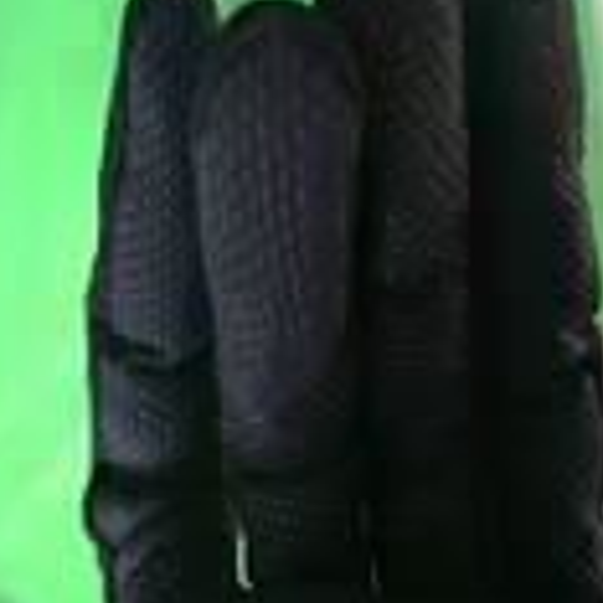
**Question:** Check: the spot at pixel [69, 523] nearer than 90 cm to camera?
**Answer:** No.

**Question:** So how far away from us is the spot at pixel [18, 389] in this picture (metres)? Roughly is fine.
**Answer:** 1.12 m.

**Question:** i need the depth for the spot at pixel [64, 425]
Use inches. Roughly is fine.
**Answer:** 45 in.

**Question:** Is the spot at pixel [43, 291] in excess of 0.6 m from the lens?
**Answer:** Yes.

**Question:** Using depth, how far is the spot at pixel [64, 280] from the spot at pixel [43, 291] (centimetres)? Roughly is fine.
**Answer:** 3 cm.

